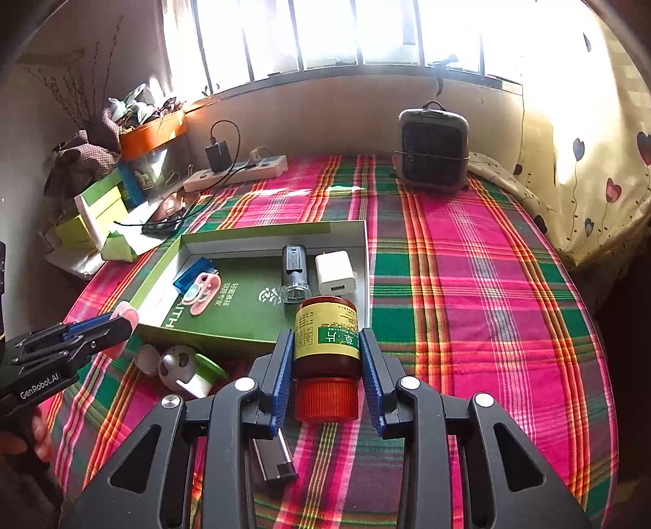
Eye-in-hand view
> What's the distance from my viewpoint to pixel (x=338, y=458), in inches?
5.1 in
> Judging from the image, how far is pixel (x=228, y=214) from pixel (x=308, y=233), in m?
0.185 m
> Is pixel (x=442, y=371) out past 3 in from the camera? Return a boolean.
True
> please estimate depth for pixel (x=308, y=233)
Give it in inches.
10.7 in
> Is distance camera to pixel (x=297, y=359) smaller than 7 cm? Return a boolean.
False
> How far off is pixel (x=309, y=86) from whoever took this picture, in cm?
46.3 cm
